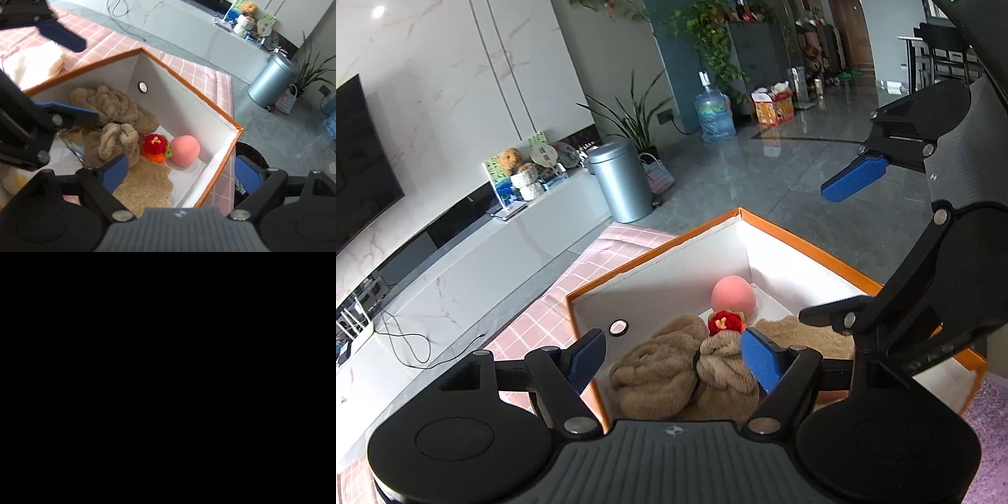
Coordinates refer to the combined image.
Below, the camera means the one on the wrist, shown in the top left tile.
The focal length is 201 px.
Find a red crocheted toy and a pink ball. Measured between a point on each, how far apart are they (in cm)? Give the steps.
Red crocheted toy: pixel (155, 145), depth ≈ 28.2 cm
Pink ball: pixel (185, 149), depth ≈ 30.7 cm
Difference in the image plane ≈ 4.5 cm
Depth difference = 30.7 - 28.2 = 2.5 cm
Total distance = √(difference in the image plane² + depth difference²) = √(4.5² + 2.5²) = 5.1 cm
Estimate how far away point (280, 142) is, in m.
1.298
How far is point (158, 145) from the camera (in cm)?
28.3
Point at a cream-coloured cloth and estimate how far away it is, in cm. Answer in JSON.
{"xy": [33, 64], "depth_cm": 31.6}
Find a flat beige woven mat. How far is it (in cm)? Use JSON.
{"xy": [145, 184], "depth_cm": 23.7}
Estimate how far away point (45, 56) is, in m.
0.330
